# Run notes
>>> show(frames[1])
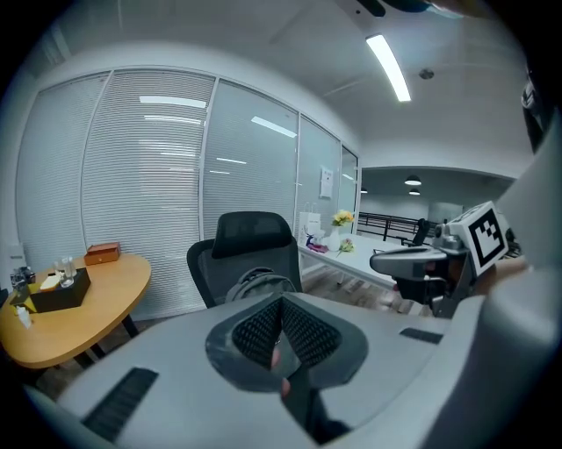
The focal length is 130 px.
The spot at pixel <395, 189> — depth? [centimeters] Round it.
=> 275 centimetres
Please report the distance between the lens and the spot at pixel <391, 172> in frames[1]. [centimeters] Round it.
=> 275 centimetres
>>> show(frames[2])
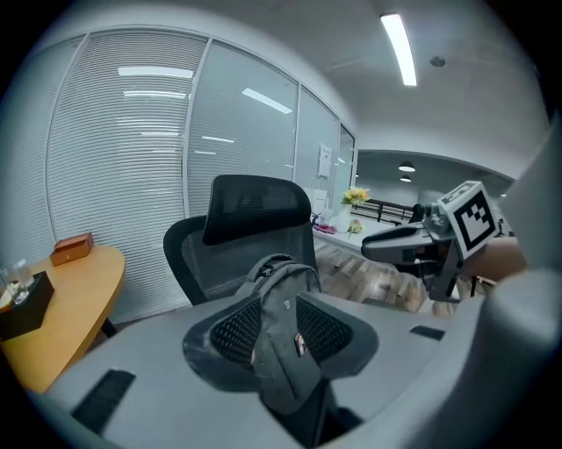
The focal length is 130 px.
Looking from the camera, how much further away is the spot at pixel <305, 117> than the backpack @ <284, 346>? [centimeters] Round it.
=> 120 centimetres
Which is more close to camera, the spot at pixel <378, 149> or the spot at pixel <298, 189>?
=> the spot at pixel <298, 189>
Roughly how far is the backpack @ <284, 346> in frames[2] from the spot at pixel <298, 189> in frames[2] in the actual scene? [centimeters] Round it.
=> 45 centimetres
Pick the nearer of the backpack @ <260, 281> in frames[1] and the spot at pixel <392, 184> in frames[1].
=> the backpack @ <260, 281> in frames[1]
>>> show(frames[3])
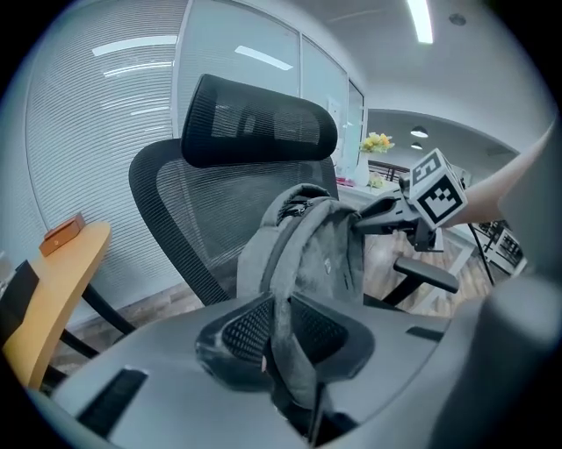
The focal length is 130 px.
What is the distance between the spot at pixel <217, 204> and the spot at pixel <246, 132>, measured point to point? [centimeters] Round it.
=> 13 centimetres
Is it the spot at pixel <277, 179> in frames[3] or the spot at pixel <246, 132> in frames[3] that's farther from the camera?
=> the spot at pixel <277, 179> in frames[3]
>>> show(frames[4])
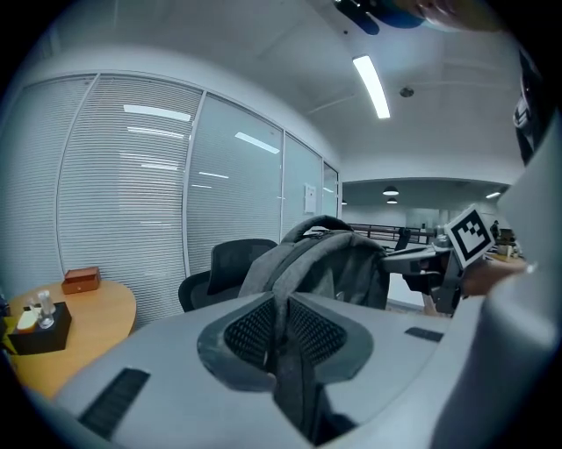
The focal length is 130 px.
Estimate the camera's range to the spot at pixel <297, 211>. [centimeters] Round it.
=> 199 centimetres
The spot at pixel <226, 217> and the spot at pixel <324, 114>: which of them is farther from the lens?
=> the spot at pixel <324, 114>
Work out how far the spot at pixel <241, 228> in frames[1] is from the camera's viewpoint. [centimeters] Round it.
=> 51 centimetres
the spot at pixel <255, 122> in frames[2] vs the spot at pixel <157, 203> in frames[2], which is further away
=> the spot at pixel <255, 122> in frames[2]
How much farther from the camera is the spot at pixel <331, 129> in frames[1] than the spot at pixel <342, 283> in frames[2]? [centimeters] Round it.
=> 63 centimetres
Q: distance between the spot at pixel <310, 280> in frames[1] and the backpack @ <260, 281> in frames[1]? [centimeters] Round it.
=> 160 centimetres
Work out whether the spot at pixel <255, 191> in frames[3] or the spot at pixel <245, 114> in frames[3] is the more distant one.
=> the spot at pixel <255, 191> in frames[3]
